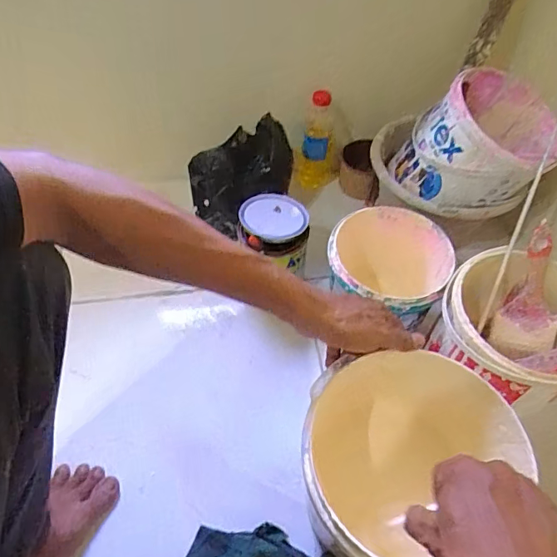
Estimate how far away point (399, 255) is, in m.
0.604
